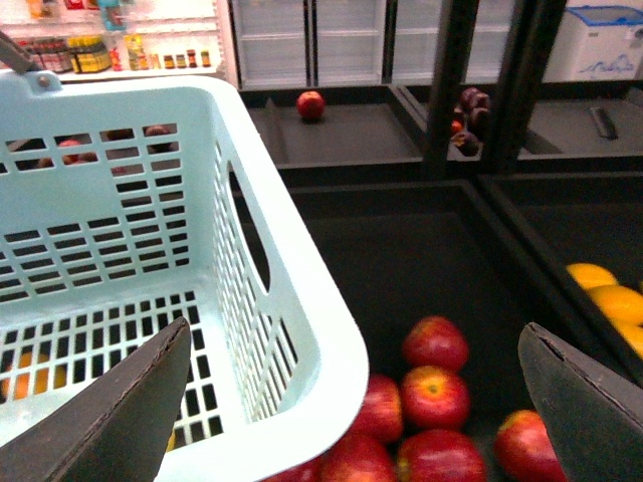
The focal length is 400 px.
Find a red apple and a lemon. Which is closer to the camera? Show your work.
Red apple: at (436, 456), depth ~ 36.8 cm
Lemon: at (586, 278), depth ~ 63.4 cm
Compare the depths: 36.8 < 63.4
Closer to the camera: red apple
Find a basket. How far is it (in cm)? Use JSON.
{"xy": [124, 241], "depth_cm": 34.3}
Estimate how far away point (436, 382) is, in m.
0.437
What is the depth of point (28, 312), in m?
0.354
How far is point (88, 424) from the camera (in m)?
0.065
